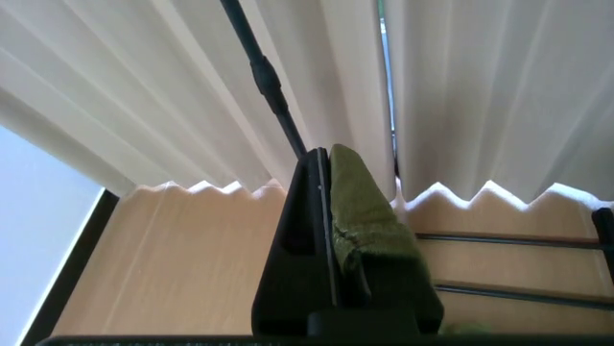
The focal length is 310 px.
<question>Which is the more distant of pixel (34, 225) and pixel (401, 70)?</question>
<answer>That would be pixel (34, 225).</answer>
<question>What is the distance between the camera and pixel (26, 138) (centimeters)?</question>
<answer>Looks like 113.9 cm.</answer>
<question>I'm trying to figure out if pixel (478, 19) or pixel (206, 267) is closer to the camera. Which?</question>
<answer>Should be pixel (478, 19).</answer>
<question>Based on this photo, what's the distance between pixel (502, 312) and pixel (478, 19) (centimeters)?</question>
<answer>It comes to 78.8 cm.</answer>
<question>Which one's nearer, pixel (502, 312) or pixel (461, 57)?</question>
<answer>Closer: pixel (461, 57)</answer>
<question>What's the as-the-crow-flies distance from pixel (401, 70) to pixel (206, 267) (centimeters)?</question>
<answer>approx 103.0 cm</answer>
